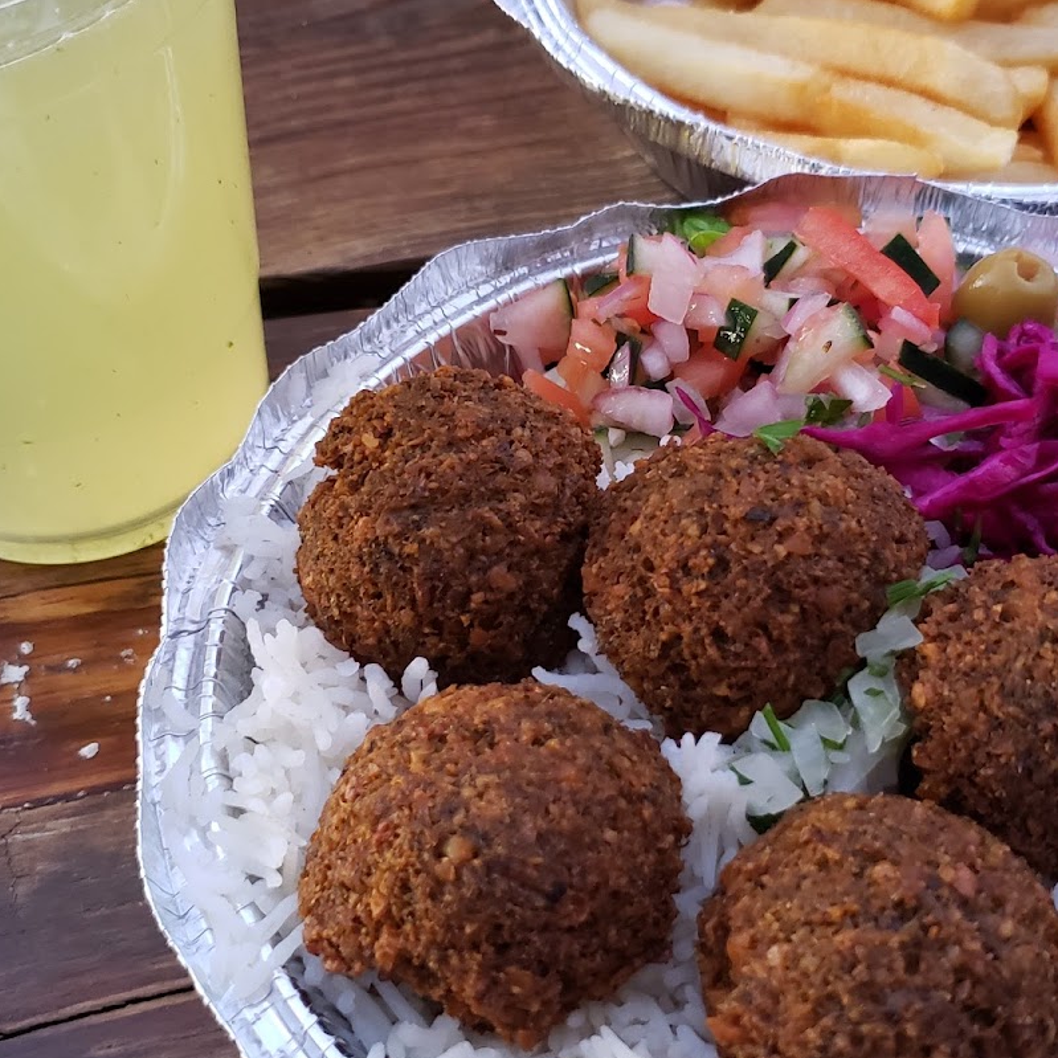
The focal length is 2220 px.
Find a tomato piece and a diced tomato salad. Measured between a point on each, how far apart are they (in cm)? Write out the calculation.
Tomato piece: at (864, 262), depth ≈ 32.4 cm
Diced tomato salad: at (743, 323), depth ≈ 31.9 cm
Difference in the image plane ≈ 2.0 cm
Depth difference = 32.4 - 31.9 = 0.5 cm
Distance = √(difference in the image plane² + depth difference²) = √(2.0² + 0.5²) = 2.1 cm
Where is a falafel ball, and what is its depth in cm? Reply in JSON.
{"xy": [886, 985], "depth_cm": 24.1}
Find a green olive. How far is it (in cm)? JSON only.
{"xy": [1008, 291], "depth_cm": 32.2}
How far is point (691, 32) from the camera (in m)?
0.372
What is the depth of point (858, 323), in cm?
31.7
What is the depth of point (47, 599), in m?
0.335
